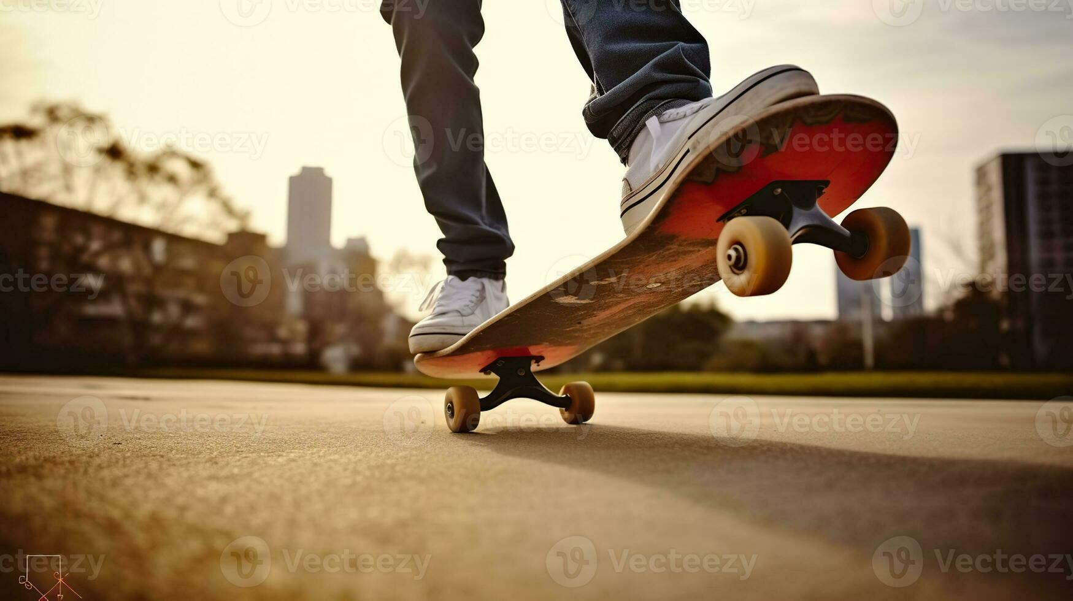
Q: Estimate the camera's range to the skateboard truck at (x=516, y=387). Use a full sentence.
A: The picture puts the skateboard truck at (x=516, y=387) at a depth of 113.5 cm.
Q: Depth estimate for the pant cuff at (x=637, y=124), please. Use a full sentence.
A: The estimated depth of the pant cuff at (x=637, y=124) from the camera is 88.1 cm.
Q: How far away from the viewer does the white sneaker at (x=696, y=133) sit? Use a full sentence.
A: The white sneaker at (x=696, y=133) sits 75.8 cm from the camera.
